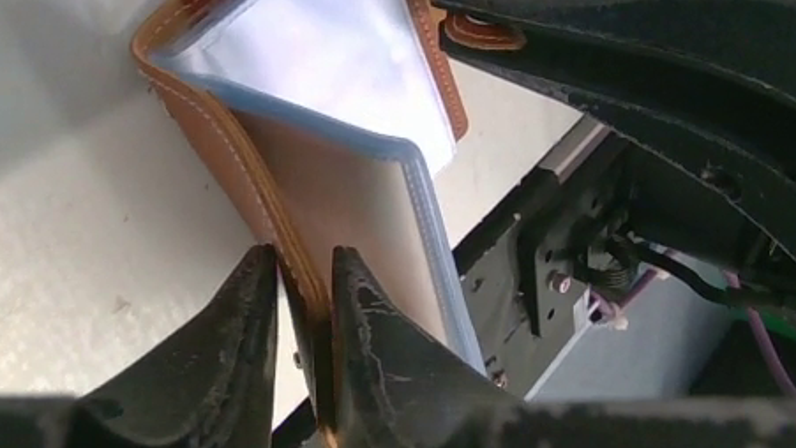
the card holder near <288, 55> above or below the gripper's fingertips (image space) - Above.
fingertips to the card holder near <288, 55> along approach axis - 6 centimetres.
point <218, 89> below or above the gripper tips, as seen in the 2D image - Above.
